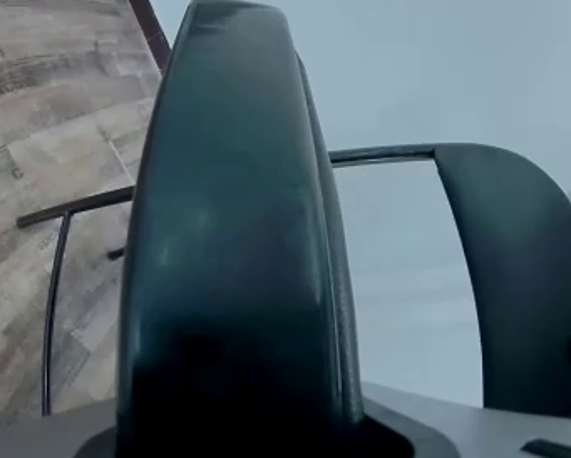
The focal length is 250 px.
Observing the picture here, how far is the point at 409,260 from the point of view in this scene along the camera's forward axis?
119.9 cm

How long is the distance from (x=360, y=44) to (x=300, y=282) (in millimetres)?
1113

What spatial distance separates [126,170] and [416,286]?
1.135 meters

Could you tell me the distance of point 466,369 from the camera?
30.25 inches

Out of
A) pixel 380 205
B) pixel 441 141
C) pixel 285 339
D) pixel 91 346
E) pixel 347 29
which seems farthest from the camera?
pixel 380 205

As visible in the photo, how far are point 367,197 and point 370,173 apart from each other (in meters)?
0.115

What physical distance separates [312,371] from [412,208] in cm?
127.5

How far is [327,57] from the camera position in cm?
90.5

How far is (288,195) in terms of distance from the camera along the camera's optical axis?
0.075 metres

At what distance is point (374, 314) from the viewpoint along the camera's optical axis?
936mm

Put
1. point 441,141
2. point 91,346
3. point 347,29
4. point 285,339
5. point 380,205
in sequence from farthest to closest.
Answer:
point 380,205 → point 441,141 → point 347,29 → point 91,346 → point 285,339

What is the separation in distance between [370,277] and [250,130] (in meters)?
1.072

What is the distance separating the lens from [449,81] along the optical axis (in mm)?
874

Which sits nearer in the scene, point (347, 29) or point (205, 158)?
point (205, 158)

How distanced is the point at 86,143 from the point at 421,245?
57.75 inches

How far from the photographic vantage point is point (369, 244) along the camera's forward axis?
1.279 meters

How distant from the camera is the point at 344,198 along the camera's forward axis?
3.964 ft

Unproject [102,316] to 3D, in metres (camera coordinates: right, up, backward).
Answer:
(-0.478, -0.221, -0.538)

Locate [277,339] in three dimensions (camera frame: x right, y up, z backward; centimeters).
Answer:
(-0.2, -2.8, -5.9)

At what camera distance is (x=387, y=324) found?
3.022ft

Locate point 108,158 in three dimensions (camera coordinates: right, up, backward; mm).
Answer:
(-530, 227, -656)

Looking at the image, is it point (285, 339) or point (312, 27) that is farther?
point (312, 27)

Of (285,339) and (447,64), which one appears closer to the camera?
(285,339)
